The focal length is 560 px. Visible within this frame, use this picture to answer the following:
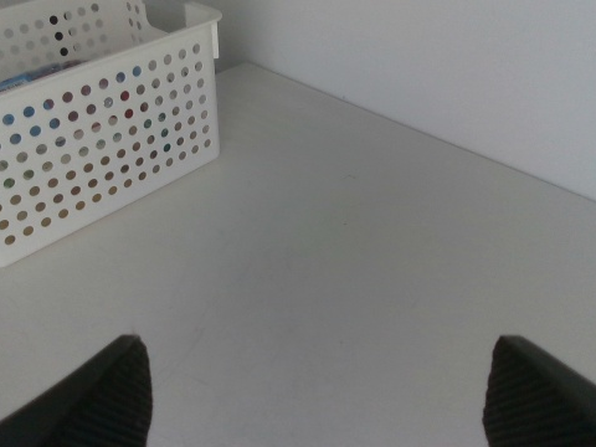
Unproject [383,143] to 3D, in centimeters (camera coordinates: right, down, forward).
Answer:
(9.1, -8.6, 60.4)

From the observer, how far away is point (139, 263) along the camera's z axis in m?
0.454

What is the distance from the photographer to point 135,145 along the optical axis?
0.492 metres

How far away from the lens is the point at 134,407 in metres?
0.107

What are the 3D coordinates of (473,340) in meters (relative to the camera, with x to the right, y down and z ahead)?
(0.120, 0.080, 0.387)

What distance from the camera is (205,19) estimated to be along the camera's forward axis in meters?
0.507

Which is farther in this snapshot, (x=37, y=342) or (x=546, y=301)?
(x=546, y=301)

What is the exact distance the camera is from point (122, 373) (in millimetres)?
100

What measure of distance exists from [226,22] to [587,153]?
1.555ft

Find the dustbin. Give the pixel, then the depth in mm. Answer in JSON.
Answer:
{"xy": [80, 137], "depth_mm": 445}

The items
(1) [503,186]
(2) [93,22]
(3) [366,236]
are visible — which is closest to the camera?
(3) [366,236]

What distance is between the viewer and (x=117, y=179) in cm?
49.3

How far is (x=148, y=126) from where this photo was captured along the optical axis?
493mm

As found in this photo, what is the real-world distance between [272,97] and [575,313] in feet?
1.422

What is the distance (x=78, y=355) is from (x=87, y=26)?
1.185ft

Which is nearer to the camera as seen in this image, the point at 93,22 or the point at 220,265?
the point at 220,265

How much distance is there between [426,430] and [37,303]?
291mm

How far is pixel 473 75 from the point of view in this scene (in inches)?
21.11
